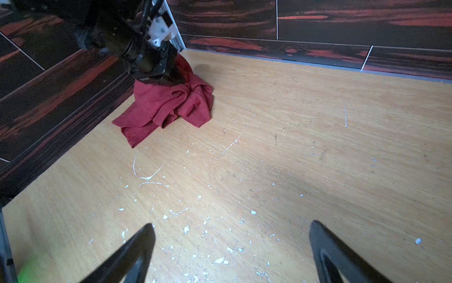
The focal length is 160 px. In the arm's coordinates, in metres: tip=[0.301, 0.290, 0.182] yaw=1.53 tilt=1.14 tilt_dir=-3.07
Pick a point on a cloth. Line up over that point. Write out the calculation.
Cloth: pixel (168, 102)
Going straight down, the gripper lands at: (254, 253)
Gap right in the picture ≈ -0.175 m
Gap up in the picture ≈ 0.288 m
Picture right, in the arm's axes = (cos(yaw), sin(yaw)) = (cos(1.53), sin(1.53)) = (0.041, 0.999)
Picture up, in the arm's axes = (-sin(yaw), cos(yaw)) = (-0.999, 0.041)
Move = gap right × picture right + gap up × picture up = -0.175 × (0.041, 0.999) + 0.288 × (-0.999, 0.041) = (-0.295, -0.163) m
Goal = tip + move = (0.301, 0.290) + (-0.295, -0.163) = (0.006, 0.127) m
Length of the move = √((-0.295)² + (-0.163)²) = 0.337 m
Lined up before moving (within 0.02 m)? 0.337 ≥ 0.02, so no
